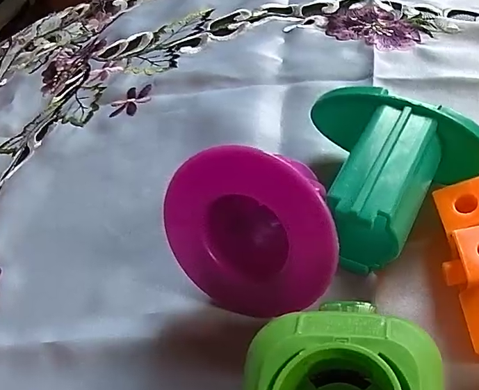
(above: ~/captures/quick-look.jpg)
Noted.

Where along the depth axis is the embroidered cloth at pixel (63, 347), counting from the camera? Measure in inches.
6
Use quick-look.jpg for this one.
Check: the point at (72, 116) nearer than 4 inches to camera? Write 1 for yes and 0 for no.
0
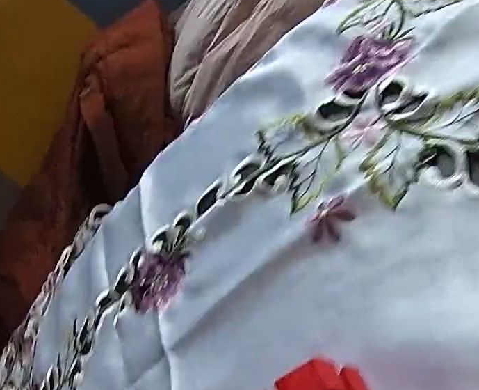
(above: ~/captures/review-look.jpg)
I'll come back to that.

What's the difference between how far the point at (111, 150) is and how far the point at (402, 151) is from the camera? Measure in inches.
15
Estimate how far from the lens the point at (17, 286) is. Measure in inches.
27
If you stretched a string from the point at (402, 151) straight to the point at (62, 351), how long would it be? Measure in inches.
13
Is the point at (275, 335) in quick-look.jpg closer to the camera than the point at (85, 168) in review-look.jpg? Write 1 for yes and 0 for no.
1
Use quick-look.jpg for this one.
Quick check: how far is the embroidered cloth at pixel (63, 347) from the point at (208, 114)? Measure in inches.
5
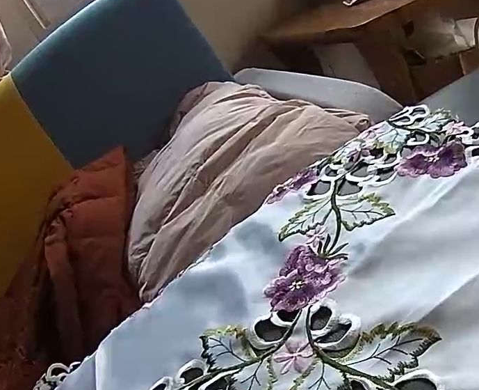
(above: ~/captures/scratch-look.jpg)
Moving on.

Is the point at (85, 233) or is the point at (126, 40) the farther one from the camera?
point at (126, 40)
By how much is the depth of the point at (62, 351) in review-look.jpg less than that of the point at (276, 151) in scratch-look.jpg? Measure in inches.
5
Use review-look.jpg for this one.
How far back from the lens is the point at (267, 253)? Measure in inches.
9
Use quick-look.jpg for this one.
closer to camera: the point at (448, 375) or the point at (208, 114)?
point at (448, 375)
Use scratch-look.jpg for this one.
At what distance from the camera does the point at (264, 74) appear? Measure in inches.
34
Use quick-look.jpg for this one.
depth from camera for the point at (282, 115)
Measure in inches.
8
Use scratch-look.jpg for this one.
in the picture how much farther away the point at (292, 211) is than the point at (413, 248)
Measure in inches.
5
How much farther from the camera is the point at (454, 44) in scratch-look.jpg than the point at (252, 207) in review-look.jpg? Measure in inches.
20
